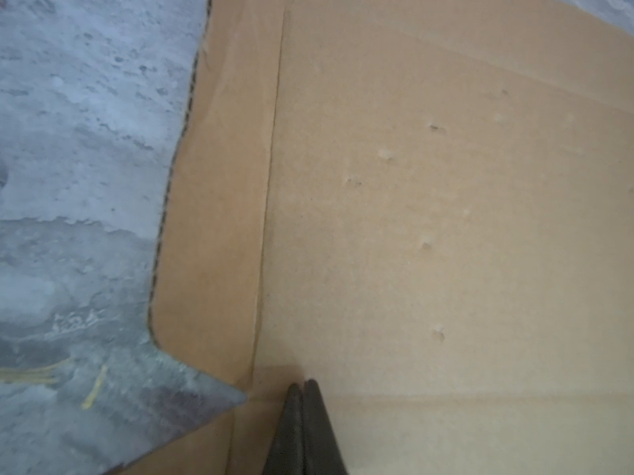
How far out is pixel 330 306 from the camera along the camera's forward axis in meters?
0.107

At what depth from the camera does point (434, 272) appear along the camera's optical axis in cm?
12.0

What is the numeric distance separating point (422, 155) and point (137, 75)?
0.122m

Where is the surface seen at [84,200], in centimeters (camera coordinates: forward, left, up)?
(8.6, 7.9, 1.2)

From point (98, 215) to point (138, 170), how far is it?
19 mm

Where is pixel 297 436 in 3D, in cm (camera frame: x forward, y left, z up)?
(6.8, 0.5, -4.8)

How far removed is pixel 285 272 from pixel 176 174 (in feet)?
0.175

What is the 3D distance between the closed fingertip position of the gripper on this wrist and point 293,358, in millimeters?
13

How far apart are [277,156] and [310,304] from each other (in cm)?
5.8

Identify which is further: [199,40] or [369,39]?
[369,39]

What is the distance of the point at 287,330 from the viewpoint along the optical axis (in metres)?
0.101

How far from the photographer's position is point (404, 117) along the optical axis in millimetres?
130

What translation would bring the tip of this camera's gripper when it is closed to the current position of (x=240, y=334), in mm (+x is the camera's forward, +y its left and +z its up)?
(3, 22, 20)

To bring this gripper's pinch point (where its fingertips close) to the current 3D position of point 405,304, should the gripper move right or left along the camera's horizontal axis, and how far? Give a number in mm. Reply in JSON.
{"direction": "right", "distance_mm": 43}

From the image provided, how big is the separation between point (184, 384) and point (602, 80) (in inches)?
11.07

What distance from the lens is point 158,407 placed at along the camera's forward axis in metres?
0.084

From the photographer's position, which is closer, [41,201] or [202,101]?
[41,201]

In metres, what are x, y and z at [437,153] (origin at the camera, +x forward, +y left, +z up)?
(0.131, -0.056, 0.037)

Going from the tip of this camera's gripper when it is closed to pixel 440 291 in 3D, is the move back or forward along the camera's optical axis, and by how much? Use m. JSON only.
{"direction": "forward", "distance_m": 0.027}

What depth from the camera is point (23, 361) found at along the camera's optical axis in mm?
75

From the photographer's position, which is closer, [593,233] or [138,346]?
[138,346]

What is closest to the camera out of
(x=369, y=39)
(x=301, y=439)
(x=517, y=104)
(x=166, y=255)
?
(x=301, y=439)

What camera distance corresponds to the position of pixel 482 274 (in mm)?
127

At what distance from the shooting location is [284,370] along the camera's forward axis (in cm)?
9.9

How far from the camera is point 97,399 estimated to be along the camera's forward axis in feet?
0.261

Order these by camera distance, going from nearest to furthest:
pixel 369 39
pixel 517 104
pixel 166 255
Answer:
pixel 166 255 < pixel 369 39 < pixel 517 104

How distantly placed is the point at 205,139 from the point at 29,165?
0.183 ft
